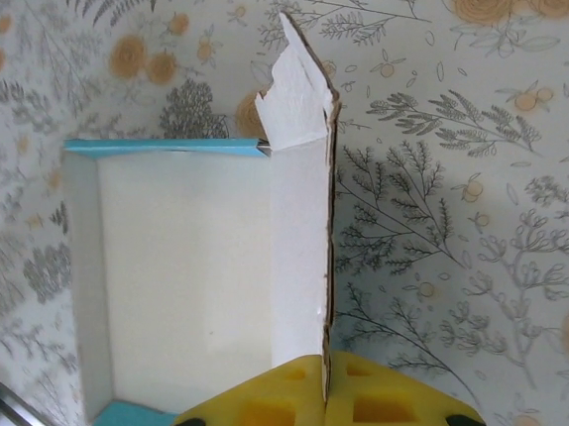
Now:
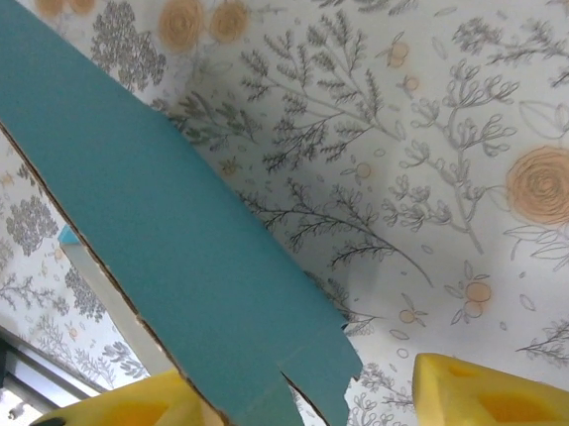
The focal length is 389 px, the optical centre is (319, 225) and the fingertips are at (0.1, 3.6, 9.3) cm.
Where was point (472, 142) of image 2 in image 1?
[534, 283]
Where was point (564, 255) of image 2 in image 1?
out of view
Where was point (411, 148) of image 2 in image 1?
[476, 278]
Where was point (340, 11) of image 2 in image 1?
[422, 141]
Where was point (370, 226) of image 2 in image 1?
[426, 343]
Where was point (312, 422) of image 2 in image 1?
out of view
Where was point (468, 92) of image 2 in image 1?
[535, 239]
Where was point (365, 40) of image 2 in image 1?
[442, 171]
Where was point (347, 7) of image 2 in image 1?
[429, 139]
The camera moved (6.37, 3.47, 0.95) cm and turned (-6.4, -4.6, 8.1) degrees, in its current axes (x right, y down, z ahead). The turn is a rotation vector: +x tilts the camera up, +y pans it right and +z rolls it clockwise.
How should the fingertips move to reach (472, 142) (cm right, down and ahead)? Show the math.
Match in image 1: (534, 283)
Lens distortion: small
Without the rotation = (534, 283) rotated by (6.4, 4.6, -8.1) degrees = (578, 207)
Disparity in x = 578 - 472 = 106 px
Pixels from centre = 578 - 319 = 259 px
Depth = (focal length * move right - pixels from centre * move ahead) / disparity = (389 * 6.37 - 259 * 0.95) / 106 = (2477.93 - 246.05) / 106 = 2231.88 / 106 = 21.1 cm
Right of the camera = (x - centre x) * depth / focal length = (472 - 319) * 21.1 / 389 = 8.3 cm
Down from the camera = (y - centre y) * depth / focal length = (142 - 225) * 21.1 / 389 = -4.5 cm
From the fingertips = (right, down, depth) - fingertips = (8.3, -4.5, 21.1) - (0.1, 3.6, 9.3) = (8.2, -8.1, 11.8) cm
Would the fingertips close on that exact spot? no
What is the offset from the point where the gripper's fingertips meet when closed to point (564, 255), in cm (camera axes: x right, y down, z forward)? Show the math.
Match in image 1: out of view, so can't triangulate
Depth ~ 19.3 cm
Right of the camera ~ 12.4 cm
Down from the camera ~ 1.5 cm
From the fingertips = (right, down, depth) - fingertips = (12.4, 1.5, 19.3) - (0.1, 3.6, 9.3) = (12.3, -2.1, 10.0) cm
Would the fingertips close on that exact spot? no
